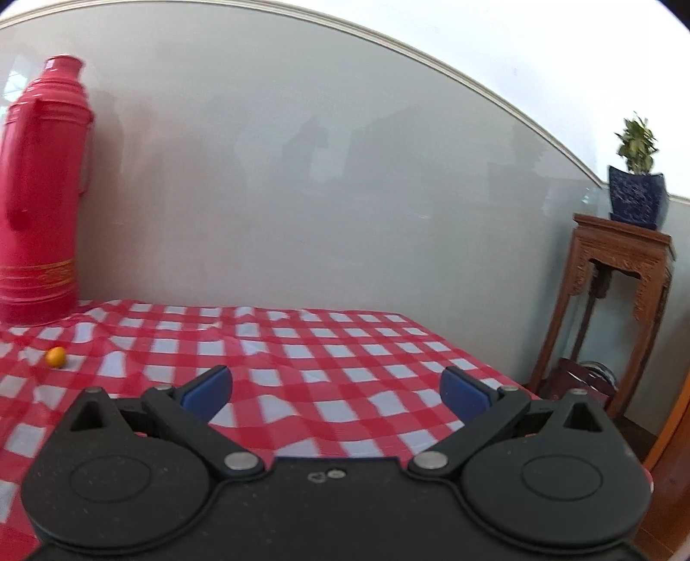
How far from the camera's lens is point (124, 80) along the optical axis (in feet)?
1.12

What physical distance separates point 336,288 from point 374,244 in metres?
0.11

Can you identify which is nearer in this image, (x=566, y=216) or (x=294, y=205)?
(x=294, y=205)

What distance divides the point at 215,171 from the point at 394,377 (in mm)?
393

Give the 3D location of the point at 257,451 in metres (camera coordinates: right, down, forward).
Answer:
(-0.057, 0.113, 0.207)

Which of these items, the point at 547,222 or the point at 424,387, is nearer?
the point at 424,387

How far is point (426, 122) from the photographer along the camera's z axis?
558 mm

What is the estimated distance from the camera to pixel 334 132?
501 millimetres

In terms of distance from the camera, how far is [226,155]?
449 millimetres

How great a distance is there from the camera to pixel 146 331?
1.146 ft

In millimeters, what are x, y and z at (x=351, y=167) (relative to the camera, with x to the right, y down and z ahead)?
(24, -220, 529)

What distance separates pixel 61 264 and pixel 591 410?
1.629 feet

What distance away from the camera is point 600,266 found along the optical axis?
763 millimetres

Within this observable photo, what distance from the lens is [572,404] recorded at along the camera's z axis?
0.230 feet

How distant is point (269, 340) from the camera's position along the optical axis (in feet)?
1.31

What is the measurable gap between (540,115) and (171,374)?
1.04 metres

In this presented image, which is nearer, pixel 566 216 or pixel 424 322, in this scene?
pixel 424 322
